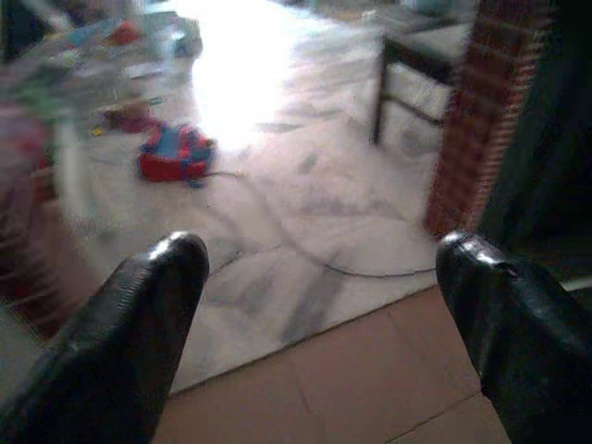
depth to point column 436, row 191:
0.97 metres
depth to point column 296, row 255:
1.02 metres
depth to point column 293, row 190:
1.22 metres
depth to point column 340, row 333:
0.86 metres
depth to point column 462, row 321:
0.09 metres
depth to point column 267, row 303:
0.92 metres
